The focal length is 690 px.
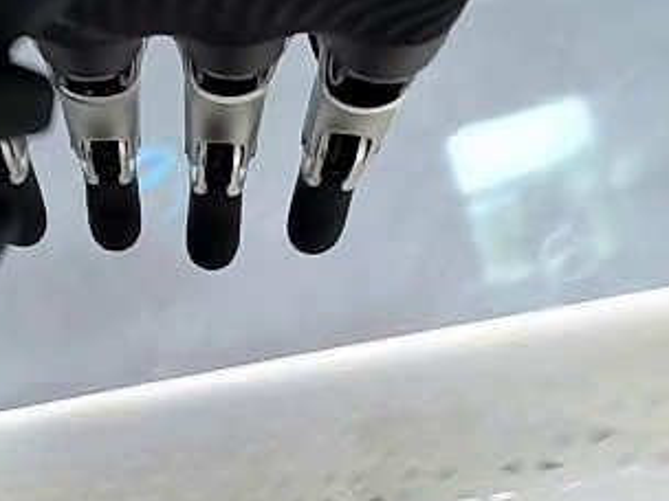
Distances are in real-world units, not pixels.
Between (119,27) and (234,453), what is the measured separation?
253 millimetres

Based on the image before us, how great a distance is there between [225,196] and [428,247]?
34.1 centimetres

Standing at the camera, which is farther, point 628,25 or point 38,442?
point 628,25

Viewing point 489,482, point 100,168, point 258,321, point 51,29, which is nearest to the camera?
point 51,29

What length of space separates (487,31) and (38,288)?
37.2 cm

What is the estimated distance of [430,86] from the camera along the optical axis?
0.538m

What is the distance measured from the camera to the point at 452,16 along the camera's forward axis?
11.6cm

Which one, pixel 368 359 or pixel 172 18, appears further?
pixel 368 359

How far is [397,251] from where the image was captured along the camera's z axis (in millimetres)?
530

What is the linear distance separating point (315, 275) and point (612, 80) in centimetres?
23.0

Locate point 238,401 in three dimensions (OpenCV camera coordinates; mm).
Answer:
(-43, 69, 313)

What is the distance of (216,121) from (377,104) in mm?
43

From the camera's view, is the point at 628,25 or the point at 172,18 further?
the point at 628,25

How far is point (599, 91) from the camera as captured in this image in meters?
0.541

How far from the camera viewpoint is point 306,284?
20.71 inches

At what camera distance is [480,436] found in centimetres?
28.3

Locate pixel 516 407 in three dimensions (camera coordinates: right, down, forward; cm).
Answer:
(6.8, 6.1, 28.0)

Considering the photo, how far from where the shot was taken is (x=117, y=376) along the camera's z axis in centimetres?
51.8

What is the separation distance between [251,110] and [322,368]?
0.151m

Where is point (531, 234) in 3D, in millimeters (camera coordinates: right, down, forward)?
(132, -8, 534)

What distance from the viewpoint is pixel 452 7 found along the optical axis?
109mm

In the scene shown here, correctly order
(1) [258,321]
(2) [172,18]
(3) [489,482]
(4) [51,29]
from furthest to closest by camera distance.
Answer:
1. (1) [258,321]
2. (3) [489,482]
3. (4) [51,29]
4. (2) [172,18]

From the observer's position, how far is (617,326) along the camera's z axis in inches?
10.64
